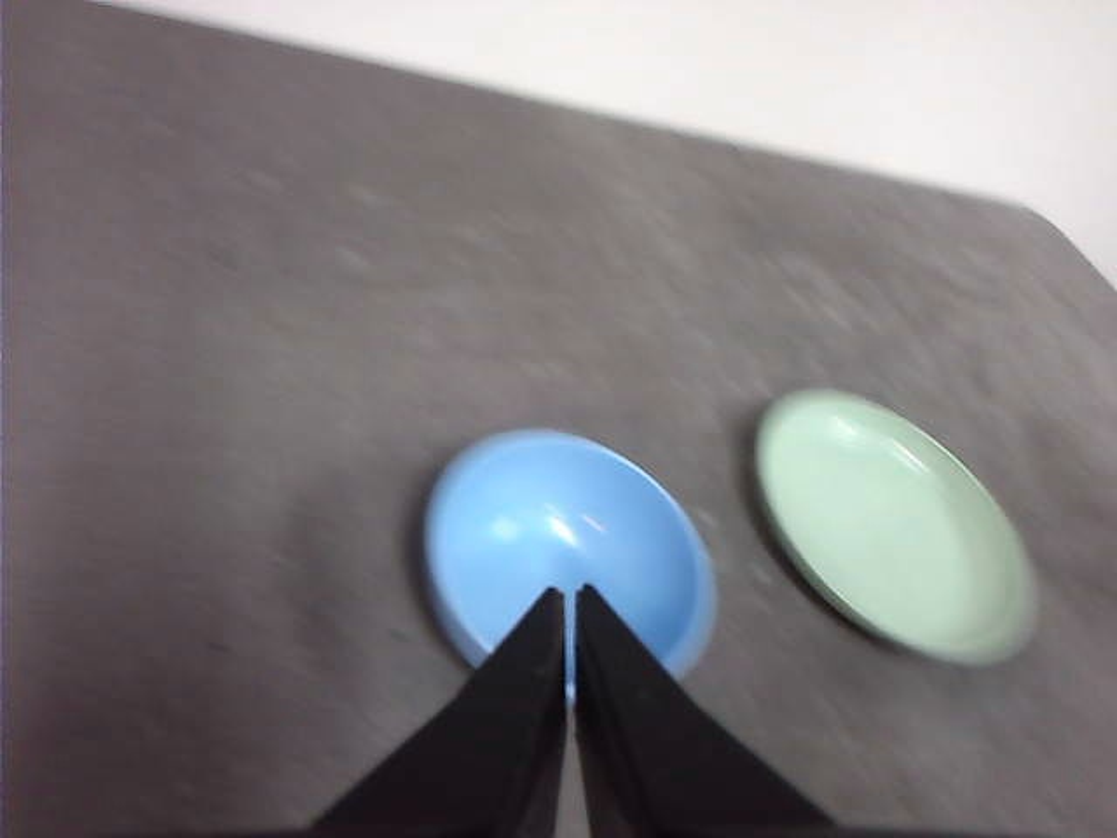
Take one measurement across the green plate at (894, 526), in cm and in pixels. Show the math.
Real size ≈ 20.4 cm
Edges: (758, 431), (1028, 628)
Size in pixels = √((1028 − 758)² + (628 − 431)²) = 334 px
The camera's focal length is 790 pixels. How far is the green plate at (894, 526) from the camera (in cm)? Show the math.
Distance from the camera = focal length × real size ÷ size in pixels = 790 × 20.4 ÷ 334 = 48.3 cm
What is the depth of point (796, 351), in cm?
63.6
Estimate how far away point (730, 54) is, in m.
0.774
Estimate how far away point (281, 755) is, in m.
0.310
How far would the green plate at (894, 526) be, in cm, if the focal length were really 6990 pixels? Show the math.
Distance from the camera = focal length × real size ÷ size in pixels = 6990 × 20.4 ÷ 334 = 426.9 cm
